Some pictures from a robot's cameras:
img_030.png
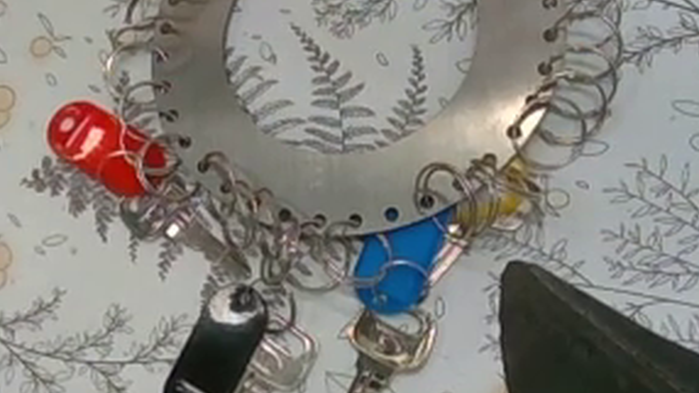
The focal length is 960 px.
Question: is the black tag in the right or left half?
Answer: left

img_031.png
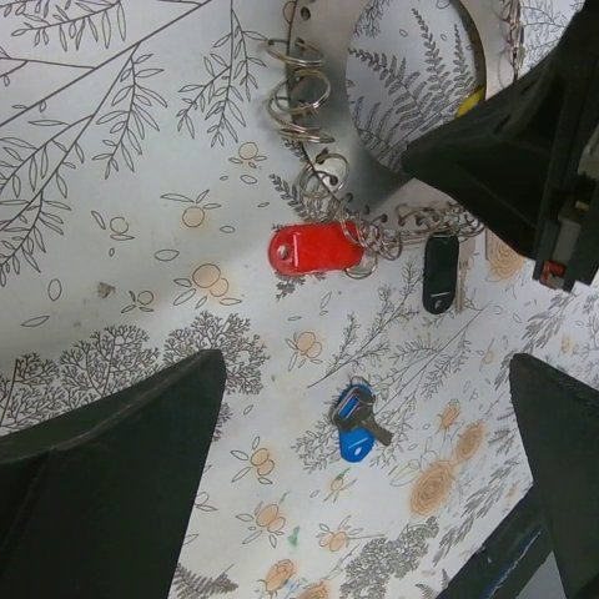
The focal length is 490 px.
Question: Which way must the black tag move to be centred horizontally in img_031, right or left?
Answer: left

